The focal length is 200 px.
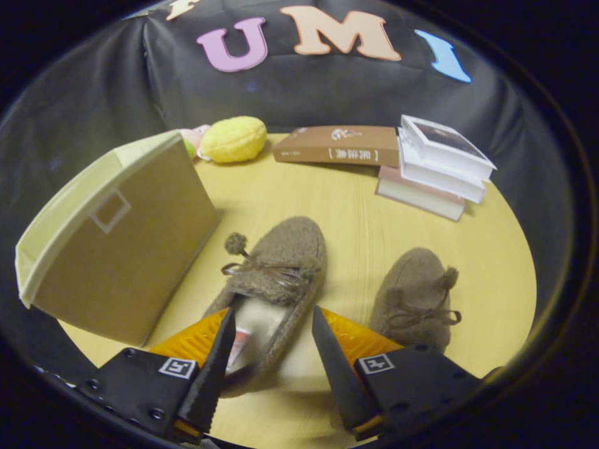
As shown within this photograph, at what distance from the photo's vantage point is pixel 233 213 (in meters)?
0.334

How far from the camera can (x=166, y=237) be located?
21.0 cm

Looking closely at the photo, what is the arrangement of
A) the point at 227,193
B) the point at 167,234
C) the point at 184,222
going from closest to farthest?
the point at 167,234, the point at 184,222, the point at 227,193

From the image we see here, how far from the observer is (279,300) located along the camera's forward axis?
6.43 inches

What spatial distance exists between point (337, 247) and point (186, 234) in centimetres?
20.6

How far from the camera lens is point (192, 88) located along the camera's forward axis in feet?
2.021

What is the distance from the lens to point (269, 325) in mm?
194

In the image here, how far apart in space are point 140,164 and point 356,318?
297 millimetres

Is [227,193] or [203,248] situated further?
[227,193]

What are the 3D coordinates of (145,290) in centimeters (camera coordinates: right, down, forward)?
(-17.8, 8.9, 17.7)

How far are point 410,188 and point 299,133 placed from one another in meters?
0.331

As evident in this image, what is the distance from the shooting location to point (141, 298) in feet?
0.558

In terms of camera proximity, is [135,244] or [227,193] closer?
[135,244]

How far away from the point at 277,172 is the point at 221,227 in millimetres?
189

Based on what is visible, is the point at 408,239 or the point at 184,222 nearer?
the point at 184,222

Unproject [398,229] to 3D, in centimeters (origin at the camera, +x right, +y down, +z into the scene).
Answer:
(15.1, 0.7, 28.6)

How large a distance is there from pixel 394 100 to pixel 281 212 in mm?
651

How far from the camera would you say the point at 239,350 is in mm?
173

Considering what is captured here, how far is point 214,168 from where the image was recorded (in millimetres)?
459

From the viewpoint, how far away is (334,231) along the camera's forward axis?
292mm

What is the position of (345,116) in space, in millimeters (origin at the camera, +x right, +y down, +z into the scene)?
(184, -459, 648)

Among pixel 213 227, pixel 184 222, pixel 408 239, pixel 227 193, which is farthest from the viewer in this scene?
pixel 227 193

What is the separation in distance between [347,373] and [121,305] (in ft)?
0.738
